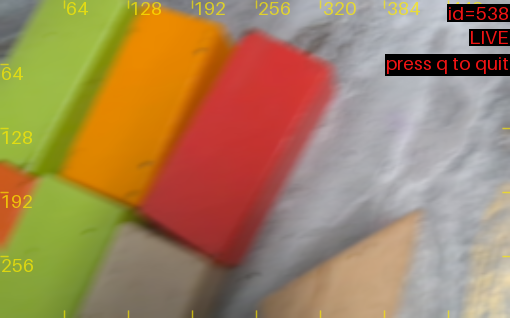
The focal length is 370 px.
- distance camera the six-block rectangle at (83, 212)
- 11.4cm
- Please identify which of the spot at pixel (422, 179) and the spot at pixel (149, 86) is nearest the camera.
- The spot at pixel (422, 179)
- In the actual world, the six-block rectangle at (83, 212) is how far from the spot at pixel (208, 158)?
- 3.7cm
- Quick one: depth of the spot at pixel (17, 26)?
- 16.4cm
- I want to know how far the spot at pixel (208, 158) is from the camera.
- 10.7cm
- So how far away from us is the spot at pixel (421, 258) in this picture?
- 9.2cm
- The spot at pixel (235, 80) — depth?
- 11.1cm
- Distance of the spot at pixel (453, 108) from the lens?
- 10.2cm
